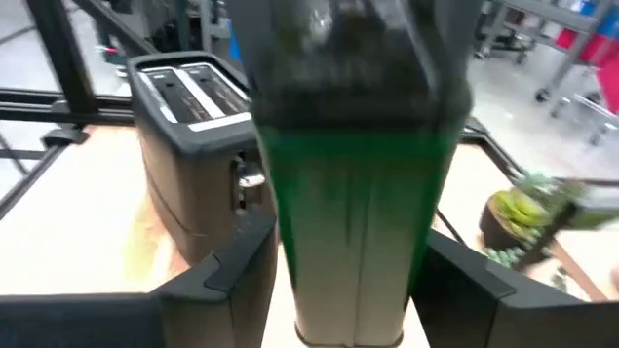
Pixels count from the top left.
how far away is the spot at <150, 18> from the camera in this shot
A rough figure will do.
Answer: 213 cm, roughly.
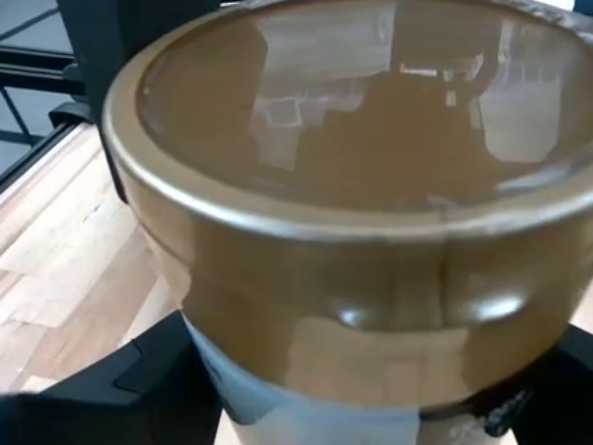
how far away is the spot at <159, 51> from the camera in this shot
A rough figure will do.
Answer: 6 cm, roughly.
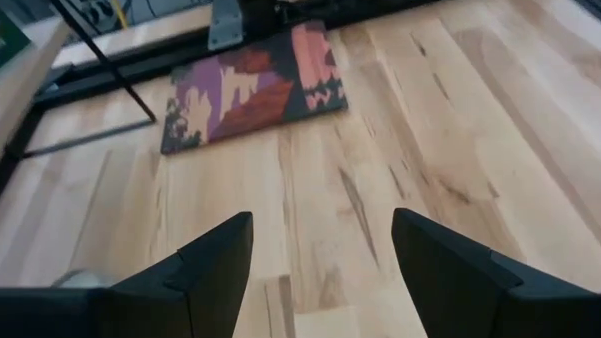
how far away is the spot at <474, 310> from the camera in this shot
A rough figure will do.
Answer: 7 cm, roughly.
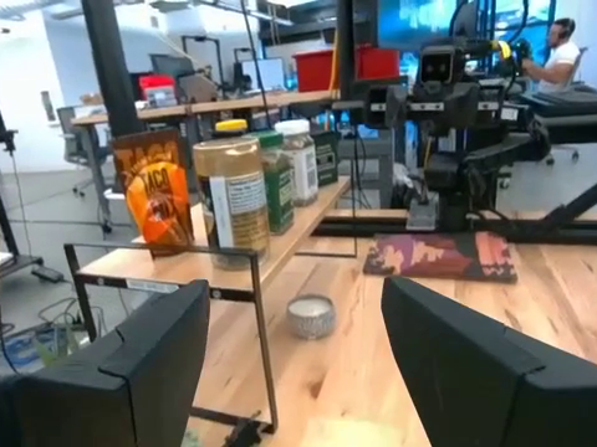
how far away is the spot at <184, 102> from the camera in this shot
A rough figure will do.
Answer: 290 cm, roughly.
